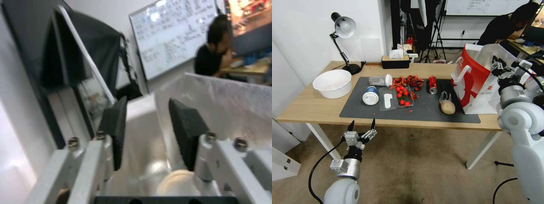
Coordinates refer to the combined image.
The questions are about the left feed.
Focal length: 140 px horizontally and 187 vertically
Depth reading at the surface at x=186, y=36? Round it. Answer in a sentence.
The range from the camera to the surface at x=186, y=36 is 8 feet.
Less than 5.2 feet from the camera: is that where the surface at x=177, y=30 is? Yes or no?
no
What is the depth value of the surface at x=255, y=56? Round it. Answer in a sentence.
The surface at x=255, y=56 appears at a camera distance of 3 feet.
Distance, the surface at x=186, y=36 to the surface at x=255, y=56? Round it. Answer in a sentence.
The surface at x=255, y=56 lies at a distance from the surface at x=186, y=36 of about 5 feet.
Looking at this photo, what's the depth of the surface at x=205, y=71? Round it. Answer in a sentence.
The distance between the lens and the surface at x=205, y=71 is 5 feet.
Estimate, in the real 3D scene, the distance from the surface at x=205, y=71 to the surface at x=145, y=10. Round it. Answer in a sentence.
The surface at x=145, y=10 lies at a distance from the surface at x=205, y=71 of about 4 feet.
